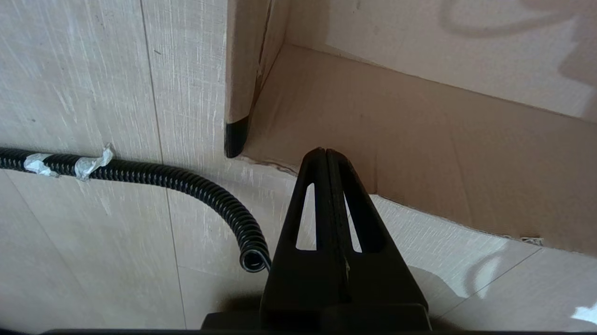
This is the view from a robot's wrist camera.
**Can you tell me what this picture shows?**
A black gripper points down over a pale wood-look surface, with an open cardboard box on one side and a black coiled tube with bits of white tape on the other.

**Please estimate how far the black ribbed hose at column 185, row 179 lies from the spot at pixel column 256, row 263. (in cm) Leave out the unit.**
12.1

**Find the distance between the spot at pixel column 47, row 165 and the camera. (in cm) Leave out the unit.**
31.9

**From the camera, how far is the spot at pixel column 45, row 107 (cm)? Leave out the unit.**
28.9

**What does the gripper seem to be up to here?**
Possibly putting the coiled tube in the box

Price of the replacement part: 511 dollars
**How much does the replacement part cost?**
The replacement part costs 511 dollars.

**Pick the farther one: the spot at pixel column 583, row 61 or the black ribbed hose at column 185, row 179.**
black ribbed hose at column 185, row 179

